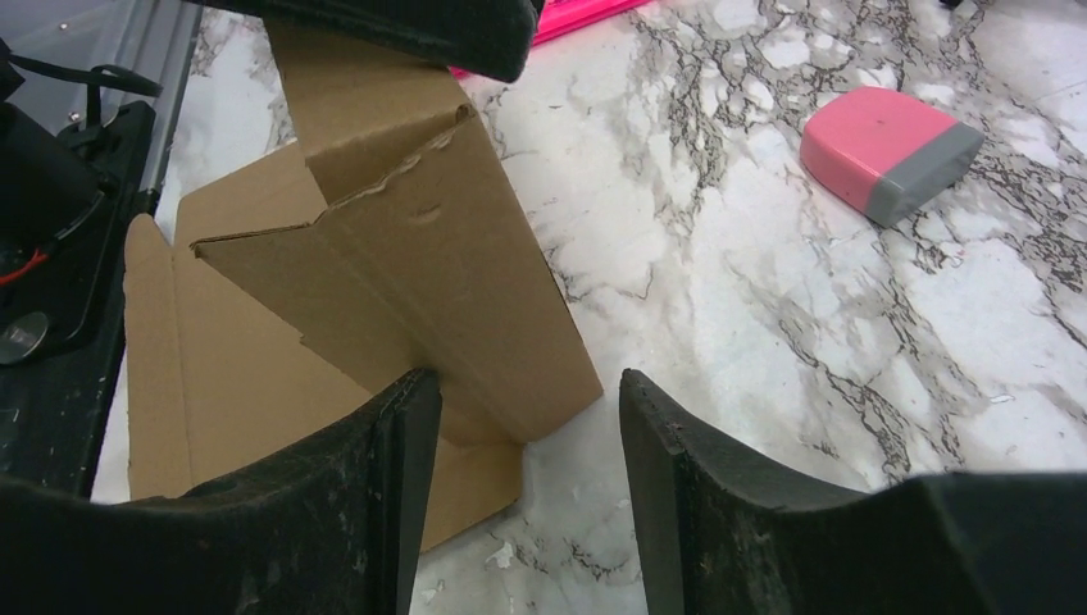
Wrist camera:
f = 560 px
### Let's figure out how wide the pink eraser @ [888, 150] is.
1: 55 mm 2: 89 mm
1: 55 mm

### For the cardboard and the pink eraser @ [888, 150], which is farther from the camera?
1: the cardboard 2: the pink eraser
2: the pink eraser

